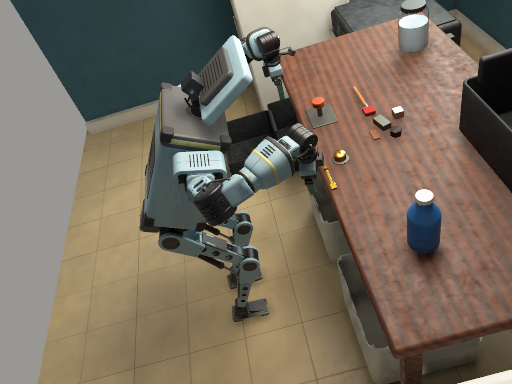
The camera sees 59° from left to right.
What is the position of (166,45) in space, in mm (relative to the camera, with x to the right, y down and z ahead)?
(-723, -1183, 3688)

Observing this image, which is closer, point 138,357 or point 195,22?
point 138,357

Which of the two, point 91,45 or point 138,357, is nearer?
point 138,357

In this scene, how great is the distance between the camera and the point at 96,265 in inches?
115.88

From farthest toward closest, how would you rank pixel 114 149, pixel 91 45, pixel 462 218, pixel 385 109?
pixel 114 149, pixel 91 45, pixel 385 109, pixel 462 218

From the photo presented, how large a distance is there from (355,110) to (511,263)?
946 mm

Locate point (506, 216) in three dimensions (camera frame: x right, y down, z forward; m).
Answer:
(0.806, 0.079, 1.470)

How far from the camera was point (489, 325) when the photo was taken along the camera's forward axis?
4.086 ft

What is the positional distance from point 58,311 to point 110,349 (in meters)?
0.503

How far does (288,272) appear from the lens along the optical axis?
255.1 cm

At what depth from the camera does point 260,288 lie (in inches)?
99.28

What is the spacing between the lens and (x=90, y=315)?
105.28 inches

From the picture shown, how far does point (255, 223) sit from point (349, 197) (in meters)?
1.242

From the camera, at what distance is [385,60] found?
225.4 cm

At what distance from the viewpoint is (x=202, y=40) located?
370.7 centimetres

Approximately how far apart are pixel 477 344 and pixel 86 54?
10.962 ft

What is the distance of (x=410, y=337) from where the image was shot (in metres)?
1.273

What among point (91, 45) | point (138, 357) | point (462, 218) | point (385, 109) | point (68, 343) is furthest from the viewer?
point (91, 45)

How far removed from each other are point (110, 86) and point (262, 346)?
261.1 cm

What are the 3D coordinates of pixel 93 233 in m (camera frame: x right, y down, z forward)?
(-1.126, 0.287, 3.163)

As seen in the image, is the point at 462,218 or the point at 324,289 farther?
the point at 324,289

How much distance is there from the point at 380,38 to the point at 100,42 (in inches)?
88.53

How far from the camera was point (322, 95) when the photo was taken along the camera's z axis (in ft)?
7.140
